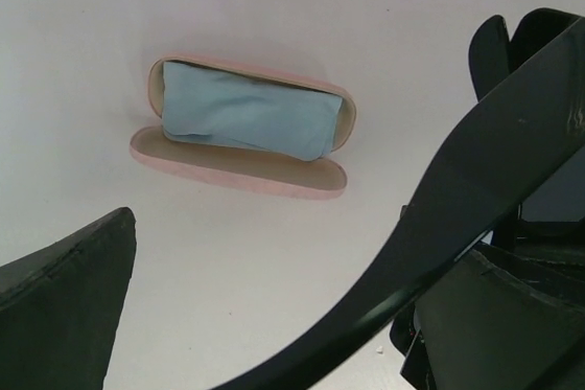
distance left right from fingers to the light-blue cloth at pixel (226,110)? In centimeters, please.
left 3.4 cm
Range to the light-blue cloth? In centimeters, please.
34.9 cm
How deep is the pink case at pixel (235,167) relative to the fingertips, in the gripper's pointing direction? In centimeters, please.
11.8 cm
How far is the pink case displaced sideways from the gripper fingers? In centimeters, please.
left 2.4 cm
